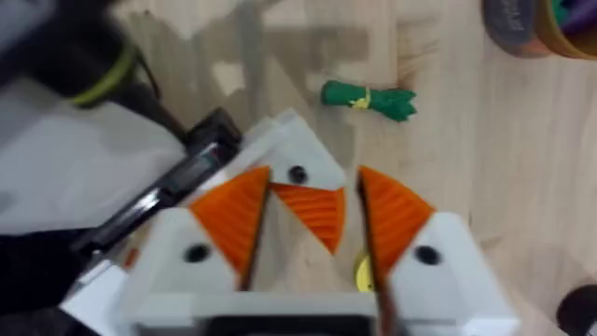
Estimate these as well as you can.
**Question:** Could you check if the green vegetable at (367,99) is closer to the camera than 60 centimetres?
**Answer:** yes

**Question:** Estimate how far from the lens the point at (412,90) is. (in centimeters) Tell me briefly.
**Answer:** Close to 37 centimetres.

**Question:** Where along the depth axis is the white holder at (312,160), counting from the camera, in centimeters? Tell me briefly.
**Answer:** Somewhere near 20 centimetres.

**Question:** Depth reading at the point at (323,217), in centimeters? Tell me briefly.
**Answer:** Somewhere near 22 centimetres.

**Question:** Looking at this photo, what's the depth of the point at (542,128), in centimeters? Tell me briefly.
**Answer:** 40 centimetres from the camera.

**Question:** How far is the point at (240,216) from me, looking through this camera, in centimeters? Tell me briefly.
**Answer:** Close to 17 centimetres.

**Question:** Please compare the point at (314,196) and the point at (295,91) and say which is nearer to the camera. Tell me briefly.
**Answer:** Pretty sure it's the point at (314,196).

**Question:** Depth estimate for the point at (563,281), please. (in centimeters) Tell me briefly.
**Answer:** That's 48 centimetres.

